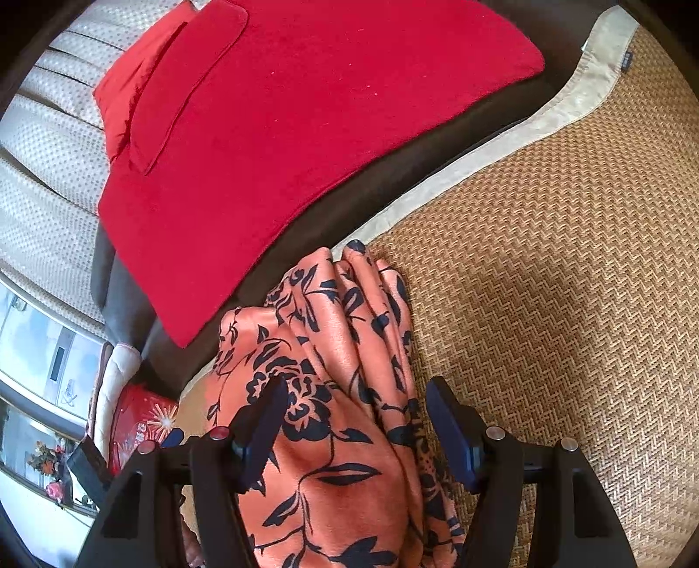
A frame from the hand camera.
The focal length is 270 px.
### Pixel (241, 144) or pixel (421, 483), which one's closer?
Pixel (421, 483) is closer to the camera.

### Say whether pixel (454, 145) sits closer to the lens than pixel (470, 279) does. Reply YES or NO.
NO.

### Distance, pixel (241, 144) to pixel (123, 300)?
It comes to 69.4 cm.

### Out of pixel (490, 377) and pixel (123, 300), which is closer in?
Pixel (490, 377) is nearer.

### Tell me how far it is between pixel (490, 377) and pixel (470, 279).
Just about 7.9 cm.

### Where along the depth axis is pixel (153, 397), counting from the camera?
The camera is 62.4 cm from pixel (153, 397).

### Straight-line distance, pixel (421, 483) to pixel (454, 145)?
About 37.2 cm apart.

